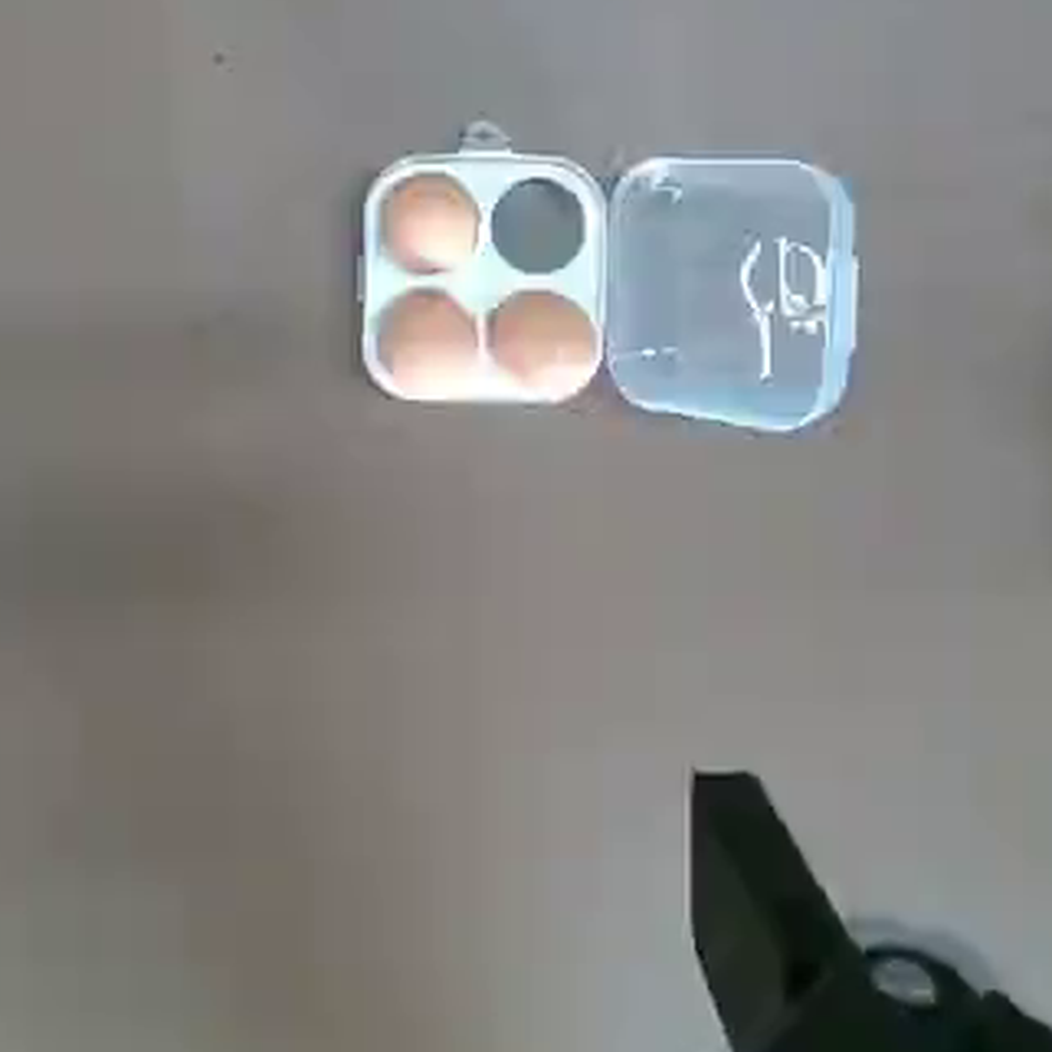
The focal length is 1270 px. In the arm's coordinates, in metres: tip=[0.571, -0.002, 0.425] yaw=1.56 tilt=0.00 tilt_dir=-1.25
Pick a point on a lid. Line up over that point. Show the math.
Lid: at (732, 270)
Spot straight below the gripper: (383, 365)
Offset right in the image ≈ 0.143 m
Offset up in the image ≈ 0.039 m
Image right, in the arm's axes = (cos(yaw), sin(yaw)) = (cos(1.56), sin(1.56)) = (0.011, 1.000)
Image up, in the arm's axes = (-sin(yaw), cos(yaw)) = (-1.000, 0.011)
Move = offset right × image right + offset up × image up = 0.143 × (0.011, 1.000) + 0.039 × (-1.000, 0.011) = (-0.037, 0.143) m
New position = tip + move = (0.571, -0.002) + (-0.037, 0.143) = (0.534, 0.141) m
Distance to move = √((-0.037)² + 0.143²) = 0.148 m
Lined up before moving (within 0.02 m)? 0.148 ≥ 0.02, so no
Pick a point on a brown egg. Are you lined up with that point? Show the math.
Brown egg: at (542, 335)
Spot straight below the gripper: (383, 365)
Offset right in the image ≈ 0.066 m
Offset up in the image ≈ 0.012 m
Image right, in the arm's axes = (cos(yaw), sin(yaw)) = (cos(1.56), sin(1.56)) = (0.011, 1.000)
Image up, in the arm's axes = (-sin(yaw), cos(yaw)) = (-1.000, 0.011)
Move = offset right × image right + offset up × image up = 0.066 × (0.011, 1.000) + 0.012 × (-1.000, 0.011) = (-0.011, 0.066) m
New position = tip + move = (0.571, -0.002) + (-0.011, 0.066) = (0.560, 0.064) m
Distance to move = √((-0.011)² + 0.066²) = 0.067 m
Lined up (within 0.02 m)? 0.067 ≥ 0.02, so no
